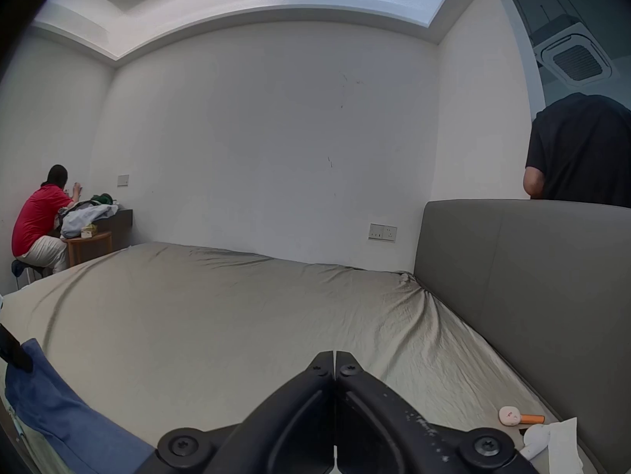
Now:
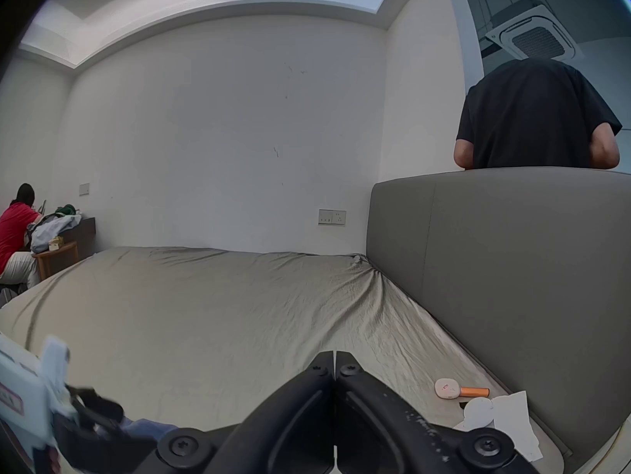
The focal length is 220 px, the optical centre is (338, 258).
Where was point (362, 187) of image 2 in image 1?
[413, 205]
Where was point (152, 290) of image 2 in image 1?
[195, 293]
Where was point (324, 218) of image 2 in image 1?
[375, 233]
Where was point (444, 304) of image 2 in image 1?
[503, 332]
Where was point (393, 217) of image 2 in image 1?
[450, 238]
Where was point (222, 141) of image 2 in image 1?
[274, 146]
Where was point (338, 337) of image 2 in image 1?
[403, 360]
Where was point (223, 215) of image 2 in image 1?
[271, 221]
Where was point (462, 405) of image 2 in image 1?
[521, 432]
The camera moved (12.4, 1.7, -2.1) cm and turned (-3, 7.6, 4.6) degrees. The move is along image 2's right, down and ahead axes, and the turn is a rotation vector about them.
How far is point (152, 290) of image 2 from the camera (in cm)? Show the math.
Same point in image 1: (195, 293)
Lens distortion: too large to triangulate
Estimated depth ≈ 67.2 cm
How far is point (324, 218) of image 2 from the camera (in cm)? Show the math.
Same point in image 1: (375, 233)
Lens distortion: small
Corrected for the turn = (375, 233) rotated by (3, -7.6, -4.6) degrees = (343, 220)
Parallax in x = 343 - 324 = 19 px
Pixels from centre = 343 - 338 = 5 px
Depth = (focal length * move right - pixels from centre * move ahead) / parallax = (220 * 12.4 - 5 * (-2.1)) / 19 = (2728 - (-10.5)) / 19 = 2738.5 / 19 = 144.1 cm
